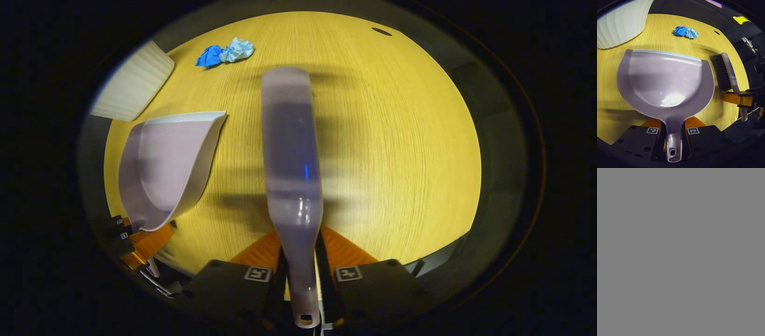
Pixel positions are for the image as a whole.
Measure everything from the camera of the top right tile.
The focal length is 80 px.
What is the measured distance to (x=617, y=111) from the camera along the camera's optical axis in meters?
0.102

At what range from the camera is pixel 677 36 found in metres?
0.193

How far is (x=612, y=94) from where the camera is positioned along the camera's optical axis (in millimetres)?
104

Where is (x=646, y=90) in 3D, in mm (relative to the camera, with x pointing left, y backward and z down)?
(63, -129, 15)

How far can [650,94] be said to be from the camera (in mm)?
130

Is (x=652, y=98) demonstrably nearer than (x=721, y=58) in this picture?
Yes

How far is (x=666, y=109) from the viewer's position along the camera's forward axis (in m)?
0.126

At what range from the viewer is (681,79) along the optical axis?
15.8 centimetres

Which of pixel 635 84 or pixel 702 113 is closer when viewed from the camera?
pixel 635 84

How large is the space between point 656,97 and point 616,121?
0.386ft

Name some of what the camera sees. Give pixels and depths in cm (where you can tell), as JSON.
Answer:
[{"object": "white ribbed garbage bin", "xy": [620, 24]}, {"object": "dustpan", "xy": [666, 81], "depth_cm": 14.6}]

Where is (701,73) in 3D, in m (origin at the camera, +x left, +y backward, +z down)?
(-0.050, -0.177, -0.029)

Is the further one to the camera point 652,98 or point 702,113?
point 702,113

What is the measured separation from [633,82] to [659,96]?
0.193 ft

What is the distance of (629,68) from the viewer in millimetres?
121

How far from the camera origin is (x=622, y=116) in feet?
0.344

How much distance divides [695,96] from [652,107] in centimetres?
8.9

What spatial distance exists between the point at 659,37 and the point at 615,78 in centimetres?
17.0
